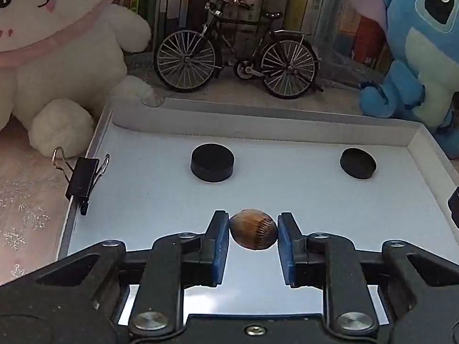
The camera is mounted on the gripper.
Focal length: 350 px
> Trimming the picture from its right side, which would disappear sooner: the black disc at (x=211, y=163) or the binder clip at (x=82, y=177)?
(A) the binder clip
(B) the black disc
B
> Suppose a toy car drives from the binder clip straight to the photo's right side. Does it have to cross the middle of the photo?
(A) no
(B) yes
B
